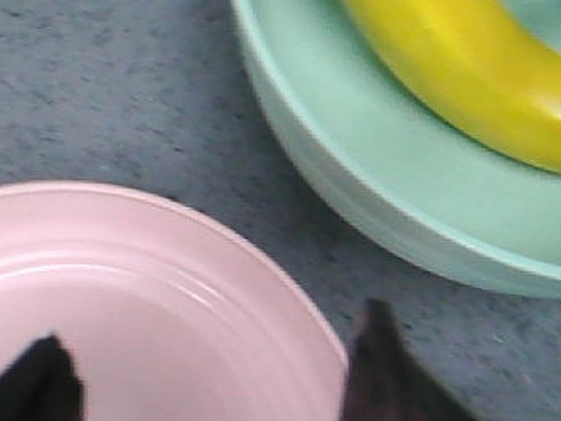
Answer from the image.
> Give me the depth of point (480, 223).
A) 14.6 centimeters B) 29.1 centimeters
B
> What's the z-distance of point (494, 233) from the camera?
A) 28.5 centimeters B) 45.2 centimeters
A
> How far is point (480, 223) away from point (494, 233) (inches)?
0.3 inches
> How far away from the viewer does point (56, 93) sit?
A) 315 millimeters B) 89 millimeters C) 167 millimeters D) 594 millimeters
A
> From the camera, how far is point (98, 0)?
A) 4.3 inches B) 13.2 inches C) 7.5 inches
B
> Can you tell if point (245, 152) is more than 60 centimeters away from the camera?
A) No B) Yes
A
